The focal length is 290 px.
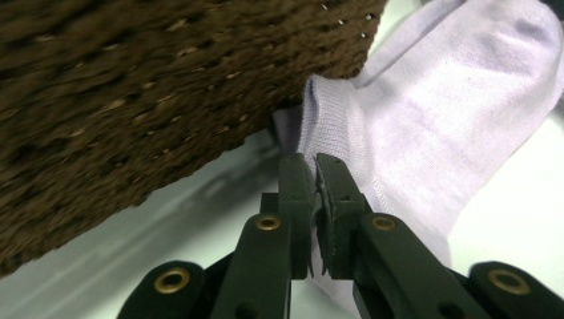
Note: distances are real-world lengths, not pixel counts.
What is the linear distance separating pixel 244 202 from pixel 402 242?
0.082 meters

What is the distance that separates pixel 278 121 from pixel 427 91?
0.078 meters

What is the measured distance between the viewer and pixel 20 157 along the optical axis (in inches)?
3.14

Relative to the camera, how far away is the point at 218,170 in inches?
5.49

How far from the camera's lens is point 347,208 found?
75 mm

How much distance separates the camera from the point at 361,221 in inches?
2.87

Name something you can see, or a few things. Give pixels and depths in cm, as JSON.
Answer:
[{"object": "sock", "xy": [432, 100], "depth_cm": 14.0}, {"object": "basket wall", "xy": [132, 80], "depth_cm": 8.1}]

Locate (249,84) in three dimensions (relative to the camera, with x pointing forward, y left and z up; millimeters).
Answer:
(115, 13, 30)

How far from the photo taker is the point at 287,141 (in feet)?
0.435

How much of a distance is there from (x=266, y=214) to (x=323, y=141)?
4.4 centimetres

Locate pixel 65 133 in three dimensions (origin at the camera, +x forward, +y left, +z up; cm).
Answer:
(8.3, 6.3, 0.7)

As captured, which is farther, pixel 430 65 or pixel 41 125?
pixel 430 65

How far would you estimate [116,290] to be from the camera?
0.389ft

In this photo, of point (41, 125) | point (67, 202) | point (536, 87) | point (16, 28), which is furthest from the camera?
point (536, 87)

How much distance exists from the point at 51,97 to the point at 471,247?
156 millimetres

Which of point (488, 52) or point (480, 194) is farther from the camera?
point (488, 52)

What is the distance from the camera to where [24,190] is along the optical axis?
9.1 cm

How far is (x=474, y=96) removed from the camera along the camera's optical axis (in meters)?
0.139
